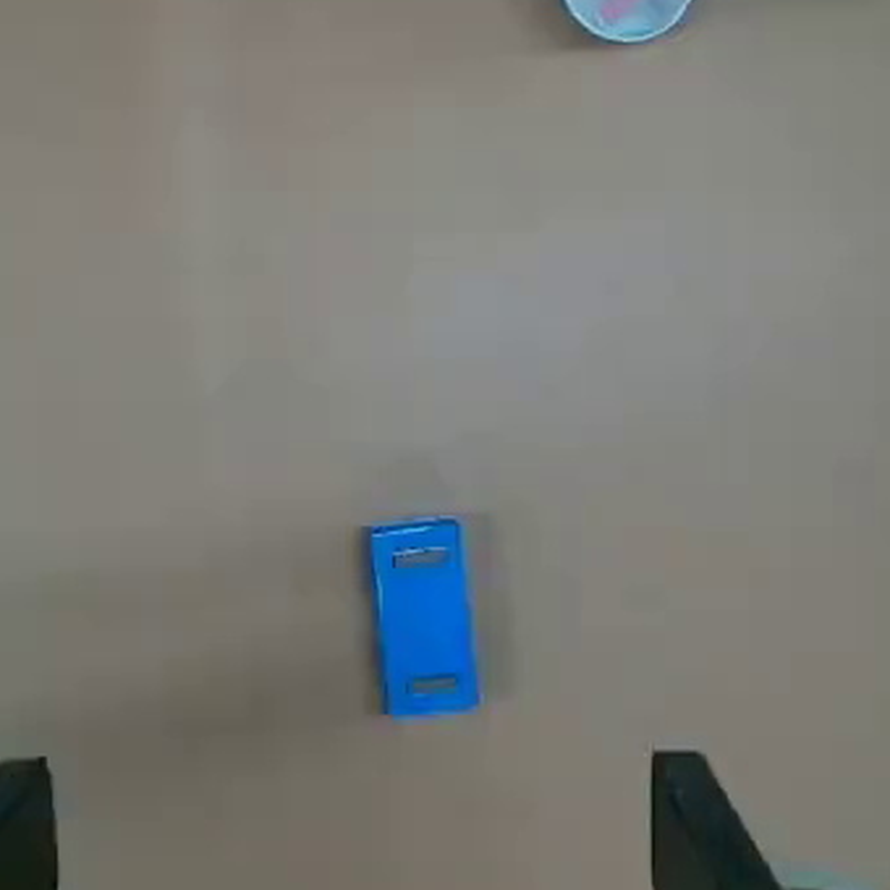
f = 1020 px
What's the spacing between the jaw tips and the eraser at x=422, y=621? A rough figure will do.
About 42 centimeters
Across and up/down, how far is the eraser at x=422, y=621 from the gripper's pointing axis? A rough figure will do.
1 centimeter to the right, then 11 centimeters down
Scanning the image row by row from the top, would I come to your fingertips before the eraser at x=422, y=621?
No
